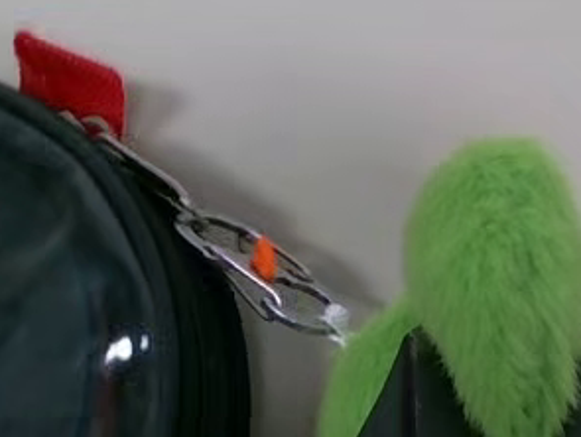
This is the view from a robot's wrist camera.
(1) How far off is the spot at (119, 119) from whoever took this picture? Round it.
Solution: About 0.17 m
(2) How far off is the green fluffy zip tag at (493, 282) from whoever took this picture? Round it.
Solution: About 0.07 m
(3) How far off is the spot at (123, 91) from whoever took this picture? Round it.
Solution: About 0.17 m
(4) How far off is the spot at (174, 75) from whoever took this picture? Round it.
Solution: About 0.18 m
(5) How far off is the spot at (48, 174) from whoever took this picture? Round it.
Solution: About 0.14 m
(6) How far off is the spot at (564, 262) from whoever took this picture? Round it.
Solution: About 0.07 m
